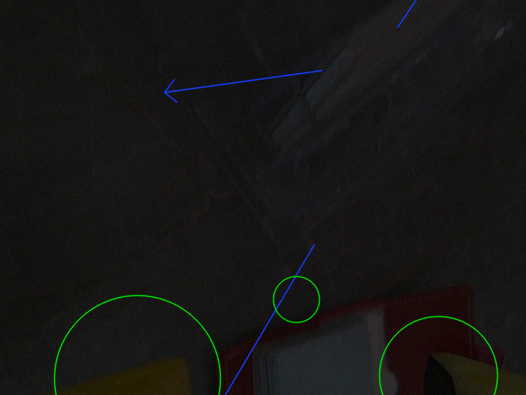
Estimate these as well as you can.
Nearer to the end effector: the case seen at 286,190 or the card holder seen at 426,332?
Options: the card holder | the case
the case

